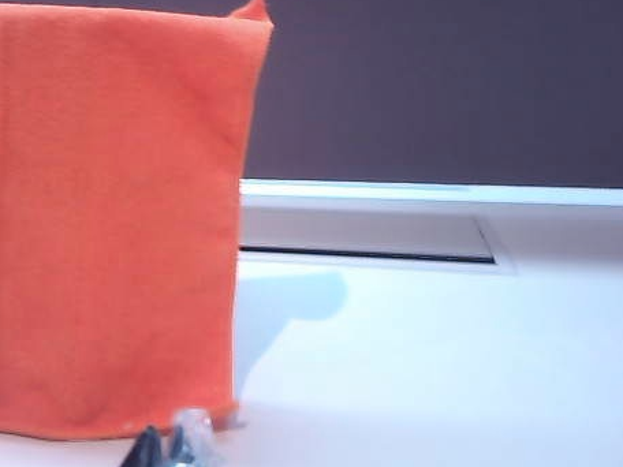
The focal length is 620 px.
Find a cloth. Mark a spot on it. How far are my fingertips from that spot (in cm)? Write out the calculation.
Where the fingertips would meet: at (167, 437), depth ≈ 9.6 cm
Cloth: at (28, 213), depth ≈ 34.8 cm
Forward = object depth - fingertip depth = 34.8 - 9.6 = 25.2 cm
Right of the fingertips ≈ -10.1 cm
Down from the fingertips ≈ -2.7 cm
Distance = sqrt(forward^2 + right^2 + down^2) = sqrt(25.2^2 + (-10.1)^2 + (-2.7)^2) = 27.3 cm
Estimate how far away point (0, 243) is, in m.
0.351
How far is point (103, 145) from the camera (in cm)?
34.4
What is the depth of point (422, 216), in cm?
60.8
